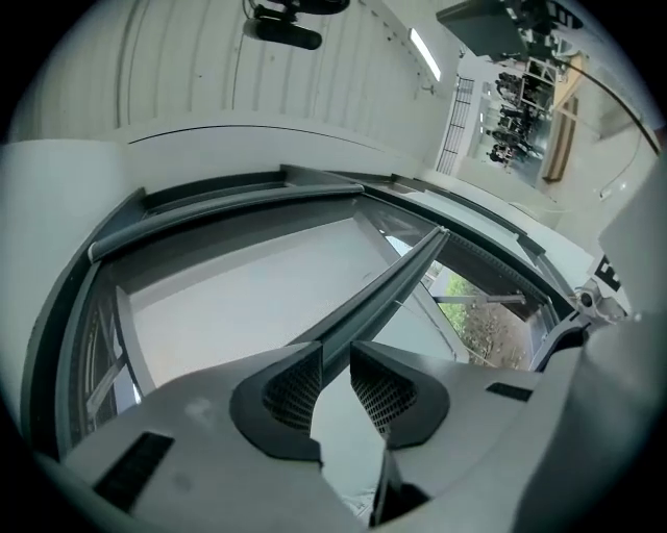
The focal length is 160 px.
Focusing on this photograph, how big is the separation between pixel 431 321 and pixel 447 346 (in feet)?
0.437

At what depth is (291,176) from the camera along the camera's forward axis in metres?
0.949

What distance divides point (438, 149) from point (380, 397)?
4.723 meters

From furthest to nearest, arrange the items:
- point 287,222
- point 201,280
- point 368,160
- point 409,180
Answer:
1. point 409,180
2. point 368,160
3. point 287,222
4. point 201,280

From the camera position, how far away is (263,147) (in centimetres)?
83.9

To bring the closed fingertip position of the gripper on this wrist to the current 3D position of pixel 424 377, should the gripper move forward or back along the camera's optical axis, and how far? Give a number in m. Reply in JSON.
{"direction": "back", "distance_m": 0.055}

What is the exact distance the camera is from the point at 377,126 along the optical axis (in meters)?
1.628

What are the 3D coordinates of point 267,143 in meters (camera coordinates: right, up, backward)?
(-0.456, 0.817, -0.843)

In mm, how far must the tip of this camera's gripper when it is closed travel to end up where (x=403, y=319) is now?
455

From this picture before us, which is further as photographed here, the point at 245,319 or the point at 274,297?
the point at 274,297

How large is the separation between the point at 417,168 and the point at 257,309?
349.7cm

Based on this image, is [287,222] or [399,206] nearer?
[287,222]

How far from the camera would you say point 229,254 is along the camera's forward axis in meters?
0.344

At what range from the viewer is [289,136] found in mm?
919

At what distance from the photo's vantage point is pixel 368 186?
59.6cm

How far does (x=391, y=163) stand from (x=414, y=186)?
467 mm

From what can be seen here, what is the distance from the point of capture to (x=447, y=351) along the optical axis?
50.4 cm

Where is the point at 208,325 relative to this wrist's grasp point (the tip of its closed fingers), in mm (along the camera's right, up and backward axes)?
(-263, -67, -146)

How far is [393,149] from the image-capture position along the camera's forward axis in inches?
73.26

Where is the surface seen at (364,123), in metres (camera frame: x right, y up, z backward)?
(0.340, 1.714, -1.495)

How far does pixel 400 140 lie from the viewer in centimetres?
200.4

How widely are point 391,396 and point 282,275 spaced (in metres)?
0.359

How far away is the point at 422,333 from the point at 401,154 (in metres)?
2.631

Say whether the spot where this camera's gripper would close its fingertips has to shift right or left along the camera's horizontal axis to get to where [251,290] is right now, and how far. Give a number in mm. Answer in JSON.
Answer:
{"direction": "left", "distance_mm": 199}

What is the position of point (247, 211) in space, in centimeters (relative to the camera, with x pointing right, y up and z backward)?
(-20.4, 12.5, -32.6)

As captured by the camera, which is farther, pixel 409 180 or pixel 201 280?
pixel 409 180

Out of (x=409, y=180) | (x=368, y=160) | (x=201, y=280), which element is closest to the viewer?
(x=201, y=280)
